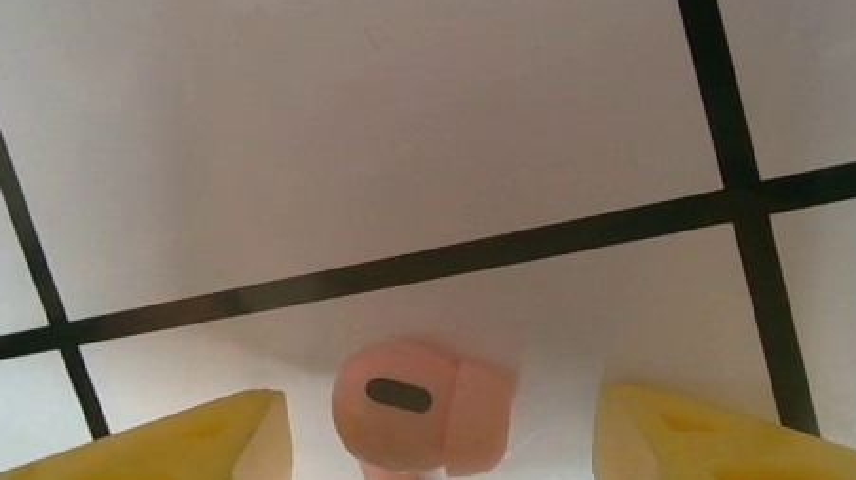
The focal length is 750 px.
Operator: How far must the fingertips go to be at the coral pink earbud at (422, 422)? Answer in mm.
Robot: ~3 mm
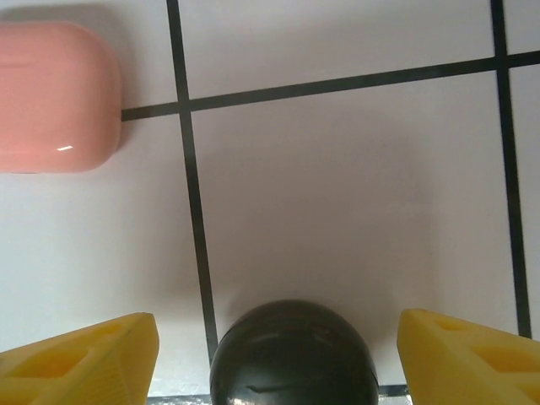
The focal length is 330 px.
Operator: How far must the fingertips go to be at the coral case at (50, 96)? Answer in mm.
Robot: ~91 mm
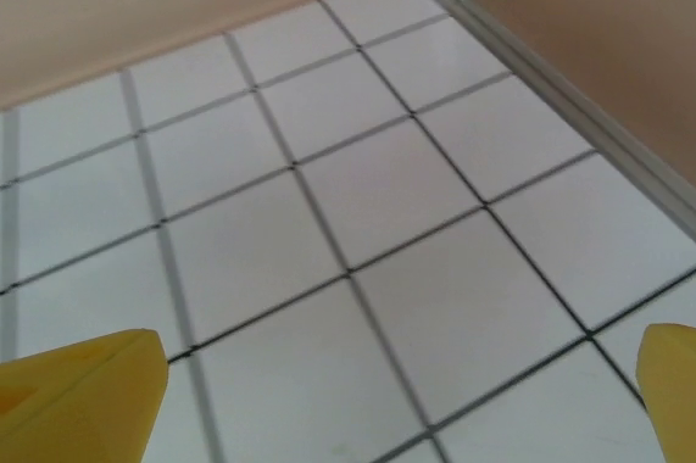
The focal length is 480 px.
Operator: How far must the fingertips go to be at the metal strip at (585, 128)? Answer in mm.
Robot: ~313 mm
